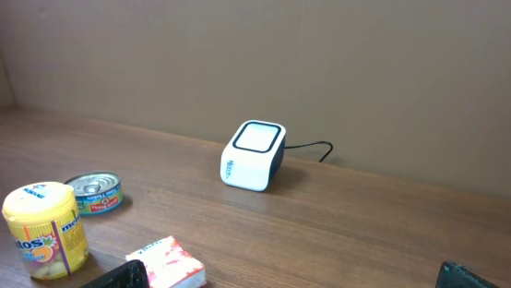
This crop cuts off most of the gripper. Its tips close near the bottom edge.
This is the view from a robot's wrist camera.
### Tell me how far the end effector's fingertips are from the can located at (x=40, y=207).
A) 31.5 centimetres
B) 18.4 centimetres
A

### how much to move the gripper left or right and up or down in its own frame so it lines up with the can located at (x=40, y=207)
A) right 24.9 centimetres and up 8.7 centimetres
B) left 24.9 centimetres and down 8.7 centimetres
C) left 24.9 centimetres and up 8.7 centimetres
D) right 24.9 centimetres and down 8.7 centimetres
B

